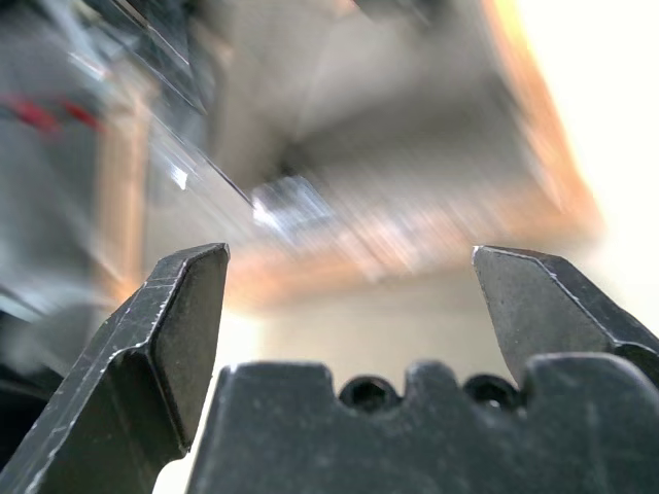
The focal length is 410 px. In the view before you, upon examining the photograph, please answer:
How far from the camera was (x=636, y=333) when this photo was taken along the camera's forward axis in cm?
6.1

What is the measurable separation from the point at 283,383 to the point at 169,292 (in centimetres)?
2.7

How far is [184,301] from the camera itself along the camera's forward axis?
7.0 centimetres

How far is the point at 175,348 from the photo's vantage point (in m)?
0.065

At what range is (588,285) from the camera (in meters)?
0.072

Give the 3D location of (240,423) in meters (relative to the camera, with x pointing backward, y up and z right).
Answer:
(-0.050, -0.022, -0.010)

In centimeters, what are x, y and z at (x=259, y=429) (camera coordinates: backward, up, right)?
(-4.9, -2.2, -0.8)

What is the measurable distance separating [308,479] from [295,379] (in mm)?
14

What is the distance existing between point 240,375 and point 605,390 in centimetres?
4.8

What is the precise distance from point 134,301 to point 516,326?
7.4cm

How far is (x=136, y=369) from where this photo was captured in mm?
58

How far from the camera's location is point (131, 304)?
0.068m

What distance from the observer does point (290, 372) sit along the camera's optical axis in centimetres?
5.7

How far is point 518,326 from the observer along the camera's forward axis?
0.084m

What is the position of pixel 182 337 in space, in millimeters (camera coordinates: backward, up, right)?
(-68, -15, -24)

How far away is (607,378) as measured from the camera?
5.3 centimetres

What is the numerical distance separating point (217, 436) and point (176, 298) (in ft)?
0.088
